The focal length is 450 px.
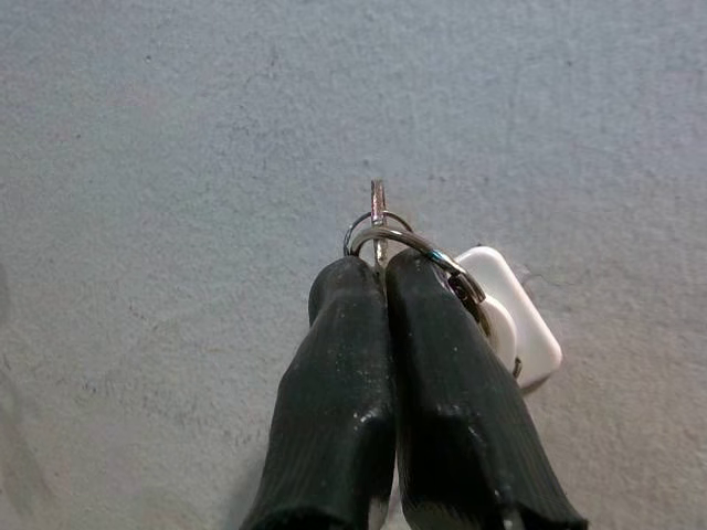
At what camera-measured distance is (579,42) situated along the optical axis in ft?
0.319

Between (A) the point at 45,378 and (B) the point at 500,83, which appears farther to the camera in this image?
(A) the point at 45,378

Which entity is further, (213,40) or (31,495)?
(31,495)

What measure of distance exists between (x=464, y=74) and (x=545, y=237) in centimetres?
4.3

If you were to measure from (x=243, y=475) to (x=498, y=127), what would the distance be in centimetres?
14.4

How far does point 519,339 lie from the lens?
0.377ft

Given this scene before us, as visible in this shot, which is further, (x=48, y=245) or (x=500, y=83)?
(x=48, y=245)

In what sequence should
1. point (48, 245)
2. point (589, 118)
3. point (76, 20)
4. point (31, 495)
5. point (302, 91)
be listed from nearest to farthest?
point (589, 118)
point (302, 91)
point (76, 20)
point (48, 245)
point (31, 495)

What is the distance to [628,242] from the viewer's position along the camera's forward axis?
101 mm

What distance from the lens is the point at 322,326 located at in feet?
0.229

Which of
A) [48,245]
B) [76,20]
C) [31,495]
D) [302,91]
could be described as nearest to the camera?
[302,91]

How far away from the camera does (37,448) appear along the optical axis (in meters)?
0.203

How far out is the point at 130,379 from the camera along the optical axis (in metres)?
0.174

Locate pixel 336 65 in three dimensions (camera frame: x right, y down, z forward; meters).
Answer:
(-0.004, -0.051, 0.120)

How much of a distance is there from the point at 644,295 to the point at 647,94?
44 mm

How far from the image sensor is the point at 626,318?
104 millimetres

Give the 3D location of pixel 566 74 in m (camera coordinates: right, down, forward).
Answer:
(0.047, -0.040, 0.099)

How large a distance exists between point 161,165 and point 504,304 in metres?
0.115

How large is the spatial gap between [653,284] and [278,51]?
111 mm

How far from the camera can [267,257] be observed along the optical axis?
14.0 centimetres

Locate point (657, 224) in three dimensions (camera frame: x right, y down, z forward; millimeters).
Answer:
(67, -7, 99)

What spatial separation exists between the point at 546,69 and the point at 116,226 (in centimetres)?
14.5

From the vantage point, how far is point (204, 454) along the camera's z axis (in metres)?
0.167
